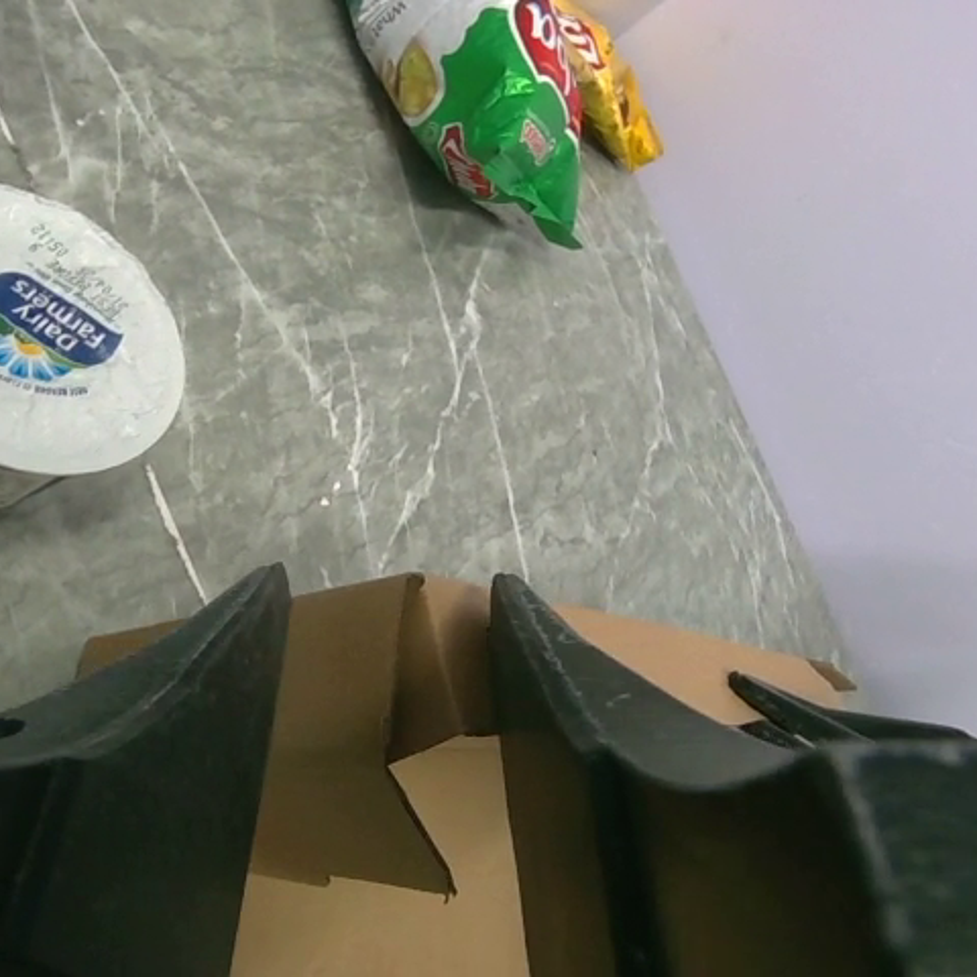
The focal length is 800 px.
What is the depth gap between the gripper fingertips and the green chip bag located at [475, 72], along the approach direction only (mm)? 313 mm
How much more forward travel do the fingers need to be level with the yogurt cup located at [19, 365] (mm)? 54 mm
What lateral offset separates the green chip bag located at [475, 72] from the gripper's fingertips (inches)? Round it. 1 in to the right
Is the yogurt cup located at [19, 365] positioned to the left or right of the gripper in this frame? Left
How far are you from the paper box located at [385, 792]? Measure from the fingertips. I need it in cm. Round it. 4 cm
